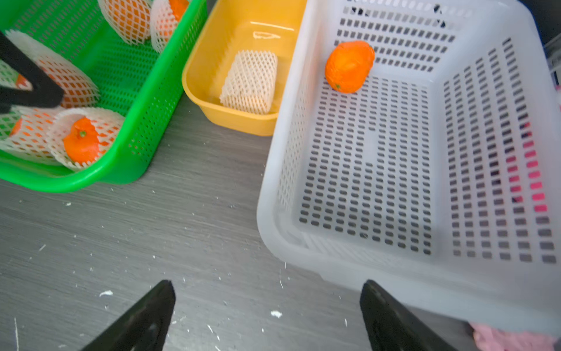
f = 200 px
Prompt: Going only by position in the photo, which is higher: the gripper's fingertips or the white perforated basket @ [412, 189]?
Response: the white perforated basket @ [412, 189]

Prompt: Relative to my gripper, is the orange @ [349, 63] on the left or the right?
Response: right

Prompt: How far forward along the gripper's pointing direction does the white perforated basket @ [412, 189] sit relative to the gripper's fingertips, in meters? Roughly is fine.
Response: 0.18 meters

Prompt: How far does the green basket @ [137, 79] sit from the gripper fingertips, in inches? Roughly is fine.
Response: 16 inches

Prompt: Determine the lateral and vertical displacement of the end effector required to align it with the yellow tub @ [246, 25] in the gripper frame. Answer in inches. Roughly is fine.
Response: left by 2 inches / up by 6 inches

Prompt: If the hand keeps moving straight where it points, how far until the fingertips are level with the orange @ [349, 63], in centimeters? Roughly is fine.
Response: 25 centimeters

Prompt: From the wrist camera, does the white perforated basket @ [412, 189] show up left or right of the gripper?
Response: right

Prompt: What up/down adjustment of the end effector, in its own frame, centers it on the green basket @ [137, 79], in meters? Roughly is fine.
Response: up by 0.08 meters

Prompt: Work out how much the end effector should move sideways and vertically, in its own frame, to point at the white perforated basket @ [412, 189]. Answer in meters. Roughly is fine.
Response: right by 0.20 meters / down by 0.05 meters

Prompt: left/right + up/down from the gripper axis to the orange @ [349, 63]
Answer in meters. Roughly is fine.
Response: right by 0.11 meters / up by 0.10 meters

